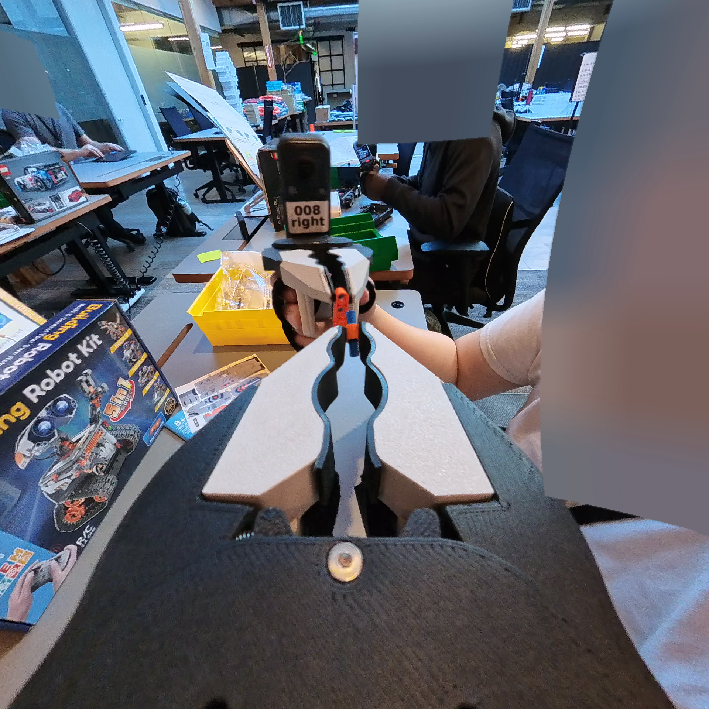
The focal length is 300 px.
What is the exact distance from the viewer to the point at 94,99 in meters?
4.50

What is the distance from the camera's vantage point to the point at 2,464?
293 millimetres

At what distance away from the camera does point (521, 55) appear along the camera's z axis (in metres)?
4.79

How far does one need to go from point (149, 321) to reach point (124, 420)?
17.20 inches

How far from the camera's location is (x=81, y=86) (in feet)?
14.16

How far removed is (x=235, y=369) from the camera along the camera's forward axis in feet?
2.04

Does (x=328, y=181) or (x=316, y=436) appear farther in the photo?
(x=328, y=181)

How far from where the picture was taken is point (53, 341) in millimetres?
347

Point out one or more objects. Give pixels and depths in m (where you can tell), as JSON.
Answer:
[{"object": "orange collar", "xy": [352, 331]}, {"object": "yellow plastic bin", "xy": [237, 326], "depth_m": 0.635}, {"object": "grey table", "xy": [180, 334], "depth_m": 0.728}, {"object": "large blue cardboard robot-kit box", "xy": [76, 422], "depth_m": 0.363}]

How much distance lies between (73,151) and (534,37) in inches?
262.06

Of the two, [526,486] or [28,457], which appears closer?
[526,486]

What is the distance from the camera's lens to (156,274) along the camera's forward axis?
259.9 centimetres

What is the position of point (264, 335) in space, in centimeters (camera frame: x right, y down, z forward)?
(-19.8, -4.1, 65.8)

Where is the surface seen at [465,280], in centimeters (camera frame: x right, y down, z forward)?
(43.7, -29.2, 117.1)

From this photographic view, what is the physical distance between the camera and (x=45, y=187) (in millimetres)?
1577

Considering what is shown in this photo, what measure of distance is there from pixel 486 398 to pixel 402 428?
645mm

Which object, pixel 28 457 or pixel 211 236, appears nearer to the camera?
pixel 28 457

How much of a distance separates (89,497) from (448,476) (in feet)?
1.67
